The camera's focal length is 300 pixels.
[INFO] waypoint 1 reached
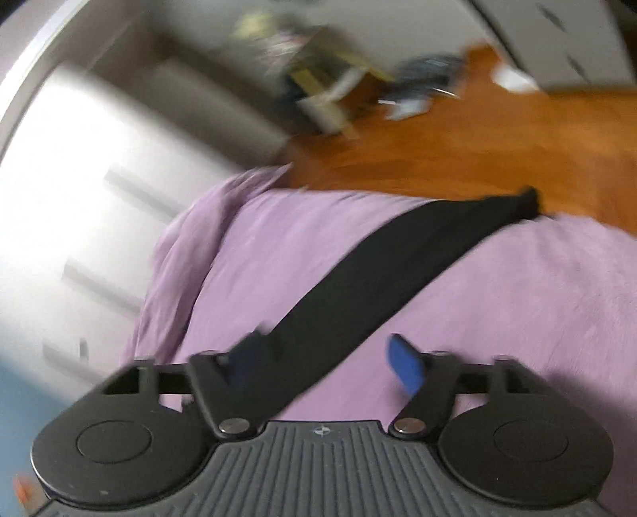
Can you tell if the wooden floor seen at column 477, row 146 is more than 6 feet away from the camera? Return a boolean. False
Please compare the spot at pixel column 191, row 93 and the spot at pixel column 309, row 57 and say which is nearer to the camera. The spot at pixel column 309, row 57, I think.
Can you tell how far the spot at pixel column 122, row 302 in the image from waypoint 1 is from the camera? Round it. Approximately 6 feet.
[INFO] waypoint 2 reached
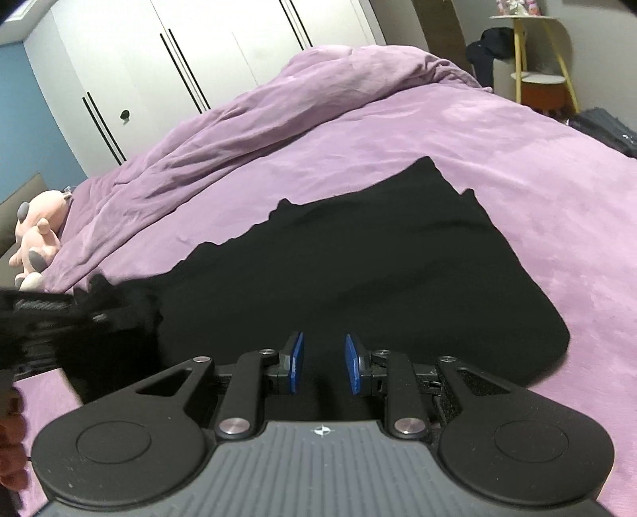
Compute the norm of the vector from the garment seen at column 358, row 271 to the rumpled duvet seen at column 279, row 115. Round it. About 2 feet, straight-line.
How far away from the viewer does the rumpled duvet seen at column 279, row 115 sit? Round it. Roughly 2 feet.
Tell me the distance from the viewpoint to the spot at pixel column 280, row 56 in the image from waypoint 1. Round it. 5 feet, roughly.
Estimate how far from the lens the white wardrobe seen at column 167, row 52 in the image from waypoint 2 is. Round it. Roughly 5 feet from the viewpoint.
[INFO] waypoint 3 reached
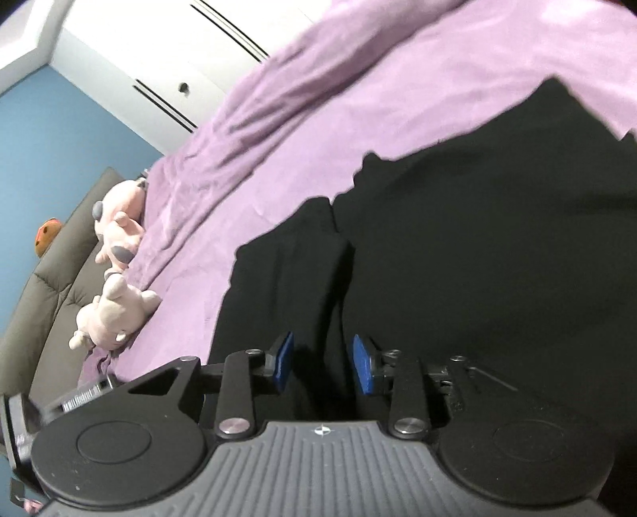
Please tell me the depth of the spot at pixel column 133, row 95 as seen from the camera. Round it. That's 5 feet.
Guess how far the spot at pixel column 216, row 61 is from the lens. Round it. Its depth is about 5 feet.
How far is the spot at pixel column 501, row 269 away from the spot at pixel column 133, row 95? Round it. Approximately 8 feet.
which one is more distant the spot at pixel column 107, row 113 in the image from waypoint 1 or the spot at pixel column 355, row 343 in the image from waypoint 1 It would be the spot at pixel column 107, row 113 in the image from waypoint 1.
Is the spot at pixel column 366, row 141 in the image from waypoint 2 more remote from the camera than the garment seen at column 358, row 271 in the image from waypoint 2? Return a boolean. True
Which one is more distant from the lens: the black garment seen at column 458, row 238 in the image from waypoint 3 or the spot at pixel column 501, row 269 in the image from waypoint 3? That's the black garment seen at column 458, row 238 in the image from waypoint 3.
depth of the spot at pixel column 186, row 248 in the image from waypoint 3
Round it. About 2 feet.
